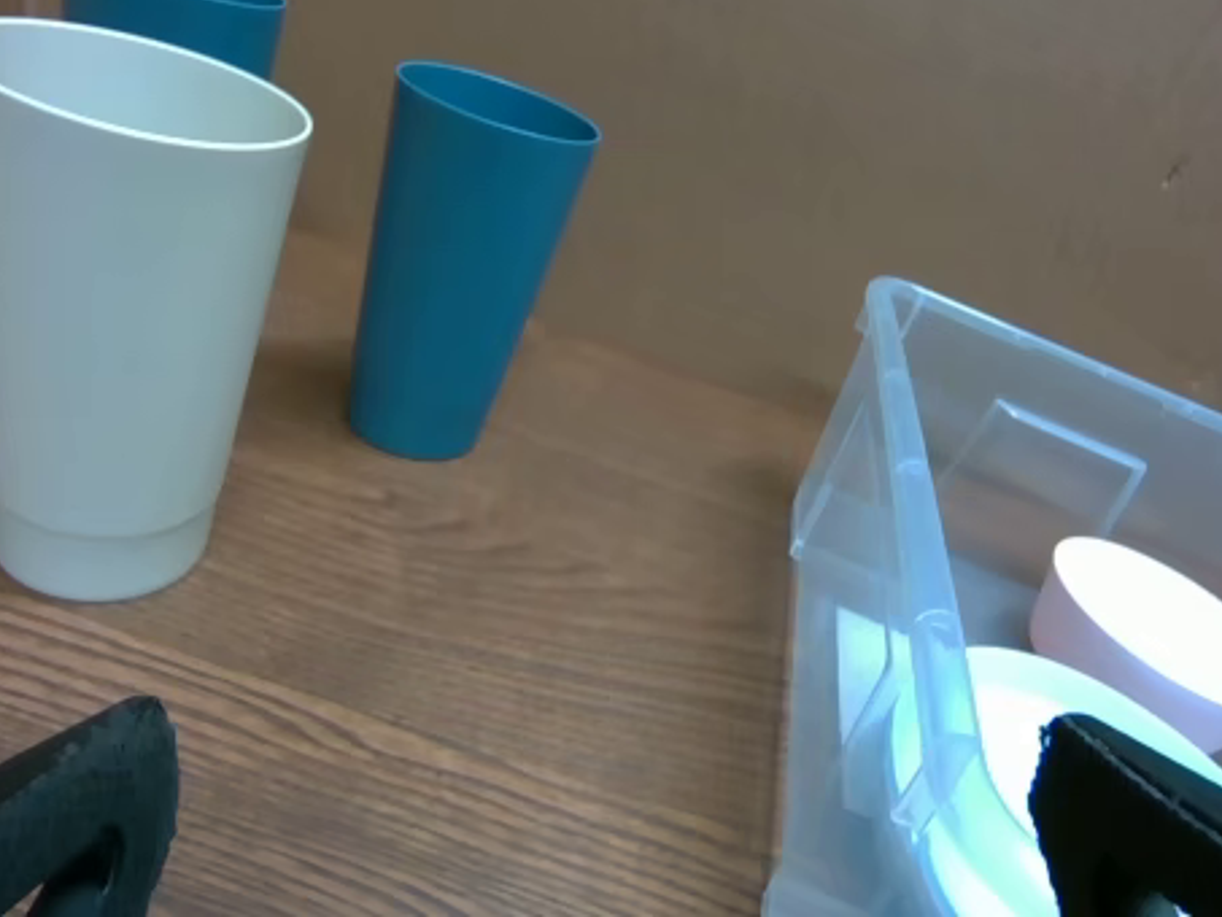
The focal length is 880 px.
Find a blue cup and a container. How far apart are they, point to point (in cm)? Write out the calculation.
Blue cup: at (492, 146), depth ≈ 33.7 cm
Container: at (1002, 449), depth ≈ 49.1 cm
Difference across the image ≈ 29.0 cm
Depth difference = 49.1 - 33.7 = 15.4 cm
Straight-line distance = sqrt(difference across the image^2 + depth difference^2) = sqrt(29.0^2 + 15.4^2) = 32.8 cm
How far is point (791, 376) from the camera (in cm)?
62.0
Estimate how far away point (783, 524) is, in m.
0.488
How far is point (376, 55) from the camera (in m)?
0.546
